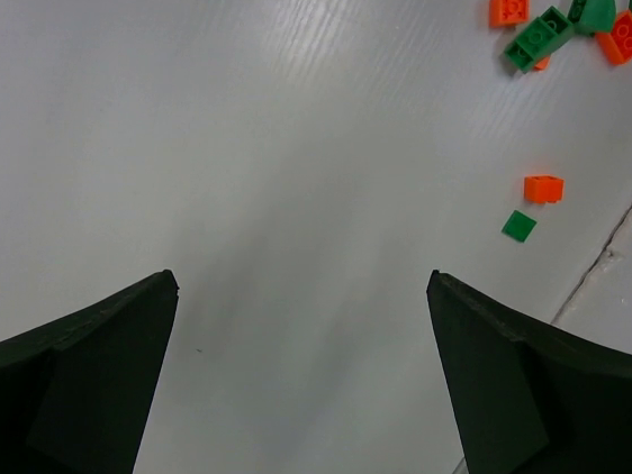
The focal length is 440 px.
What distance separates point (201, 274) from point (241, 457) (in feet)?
0.466

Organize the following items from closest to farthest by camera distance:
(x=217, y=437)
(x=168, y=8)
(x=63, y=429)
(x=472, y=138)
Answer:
(x=63, y=429)
(x=168, y=8)
(x=472, y=138)
(x=217, y=437)

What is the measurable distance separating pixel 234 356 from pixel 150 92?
0.569 ft

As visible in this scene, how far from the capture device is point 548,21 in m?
0.228

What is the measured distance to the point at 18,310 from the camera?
11.16 inches

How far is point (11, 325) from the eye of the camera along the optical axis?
0.286 meters

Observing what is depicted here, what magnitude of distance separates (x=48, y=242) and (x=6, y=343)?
20.8 centimetres

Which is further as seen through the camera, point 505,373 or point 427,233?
point 427,233

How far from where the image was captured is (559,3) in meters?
0.241

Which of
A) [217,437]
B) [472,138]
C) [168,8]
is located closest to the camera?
[168,8]

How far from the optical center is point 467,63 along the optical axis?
24.9cm

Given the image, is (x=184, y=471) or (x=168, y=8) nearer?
(x=168, y=8)

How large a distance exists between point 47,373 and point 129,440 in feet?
0.146

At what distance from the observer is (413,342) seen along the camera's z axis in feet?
0.971

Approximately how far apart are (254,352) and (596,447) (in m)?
0.252

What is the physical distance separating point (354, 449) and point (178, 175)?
227 mm

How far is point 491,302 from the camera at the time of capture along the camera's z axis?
4.42 inches

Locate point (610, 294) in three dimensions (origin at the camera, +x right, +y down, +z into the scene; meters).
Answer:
(0.191, 0.038, 0.283)

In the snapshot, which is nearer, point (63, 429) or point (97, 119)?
point (63, 429)

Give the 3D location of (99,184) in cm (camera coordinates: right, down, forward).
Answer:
(-12.9, -3.1, 26.2)

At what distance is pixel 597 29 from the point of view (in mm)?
233

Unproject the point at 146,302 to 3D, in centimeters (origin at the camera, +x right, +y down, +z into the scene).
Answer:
(-4.9, 1.9, 12.7)

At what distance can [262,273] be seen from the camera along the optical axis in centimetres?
28.0
